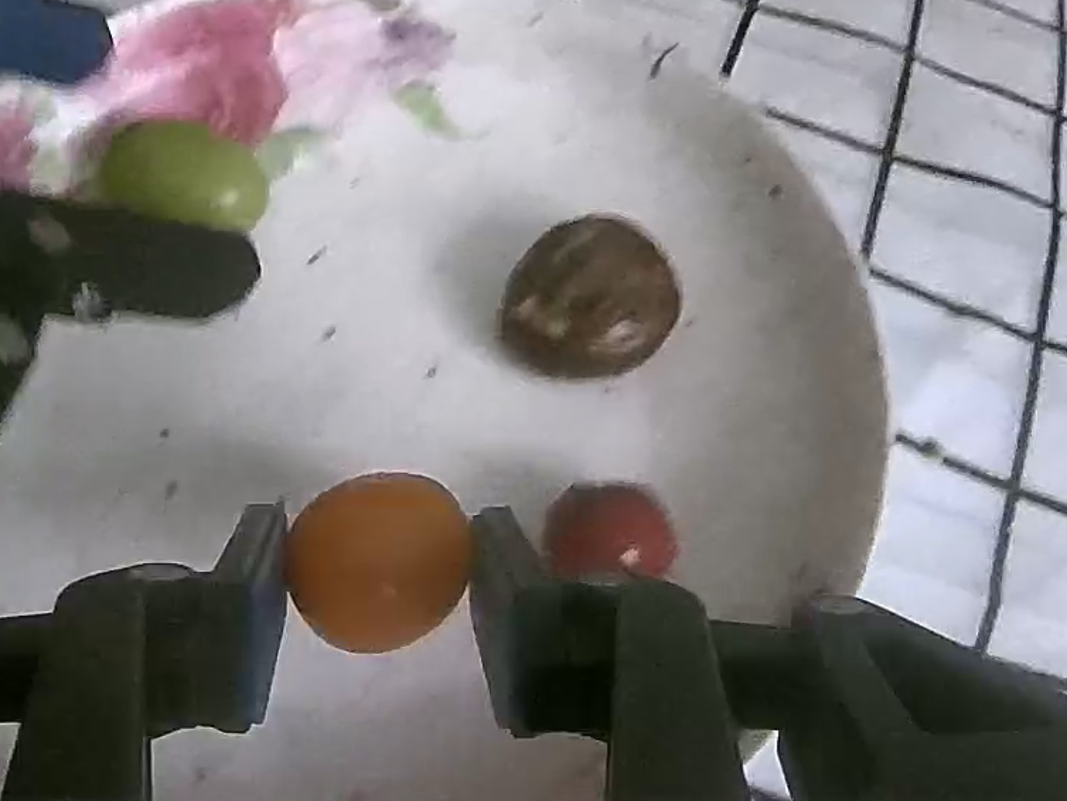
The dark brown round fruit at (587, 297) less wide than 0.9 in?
no
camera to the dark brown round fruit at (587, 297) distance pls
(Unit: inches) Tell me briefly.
7.6 in from the camera.
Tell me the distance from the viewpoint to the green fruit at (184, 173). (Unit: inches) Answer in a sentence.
The green fruit at (184, 173) sits about 8.5 in away.
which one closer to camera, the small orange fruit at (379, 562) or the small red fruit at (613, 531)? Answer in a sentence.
The small orange fruit is in front.
